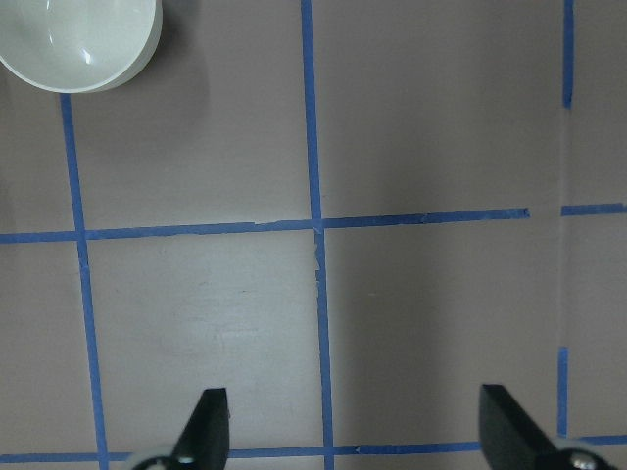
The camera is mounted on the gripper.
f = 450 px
Lining up the fingers on the bowl @ (66, 46) means moving them 255 millimeters to the left and 208 millimeters up.
The z-distance from the camera to the bowl @ (66, 46) is 435 millimeters.
